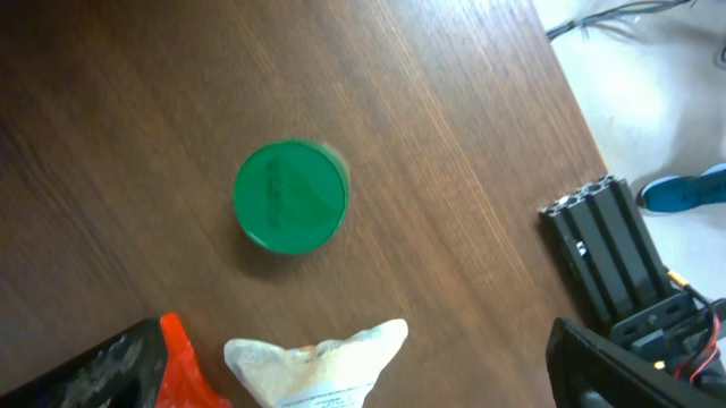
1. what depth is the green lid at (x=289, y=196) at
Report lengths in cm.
21.1cm
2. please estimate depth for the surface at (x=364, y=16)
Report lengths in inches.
10.7in
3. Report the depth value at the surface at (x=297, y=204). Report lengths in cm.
21.2cm
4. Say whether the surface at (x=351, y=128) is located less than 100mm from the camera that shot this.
No
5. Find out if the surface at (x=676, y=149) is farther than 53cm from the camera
Yes
